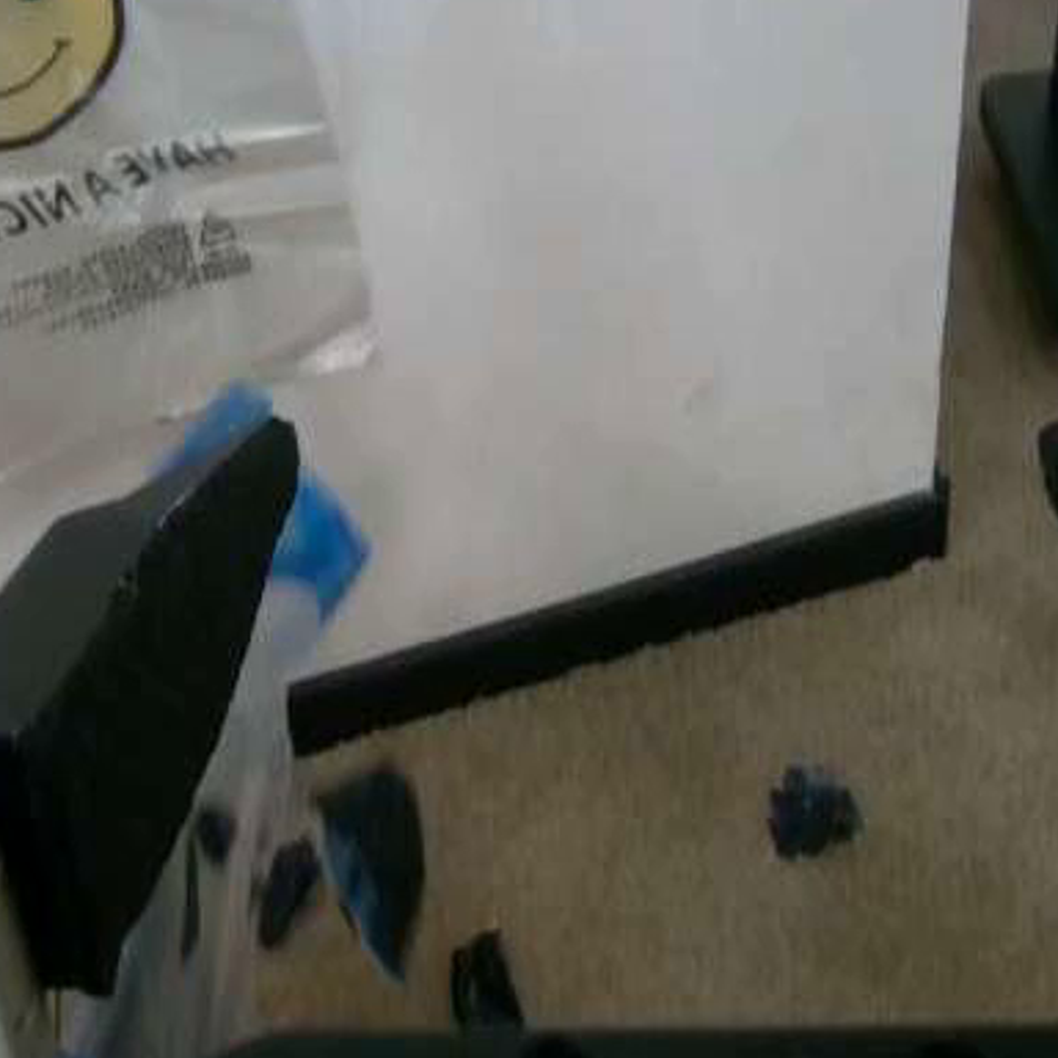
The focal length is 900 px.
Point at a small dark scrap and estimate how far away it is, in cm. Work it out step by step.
Position in the image: (816, 814)
Opposite edges: (770, 812), (858, 812)
Size in pixels = 858 − 770 = 88 px
Physical size ≈ 5.5 cm
Depth = focal length × physical size / size in pixels = 900 × 5.5 / 88 = 56.2 cm
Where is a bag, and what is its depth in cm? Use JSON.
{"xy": [20, 174], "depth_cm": 44.4}
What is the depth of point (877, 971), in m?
0.503
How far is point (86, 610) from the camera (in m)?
0.078
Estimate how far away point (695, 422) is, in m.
0.615
